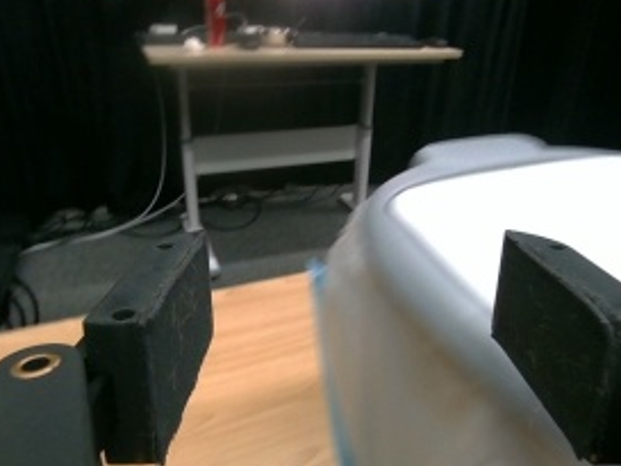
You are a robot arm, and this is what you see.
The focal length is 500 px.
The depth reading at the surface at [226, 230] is 2.01 m.
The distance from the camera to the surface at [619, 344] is 0.07 m.
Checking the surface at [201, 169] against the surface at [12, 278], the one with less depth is the surface at [12, 278].
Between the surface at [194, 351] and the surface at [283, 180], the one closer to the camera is the surface at [194, 351].
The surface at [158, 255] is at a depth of 0.09 m.
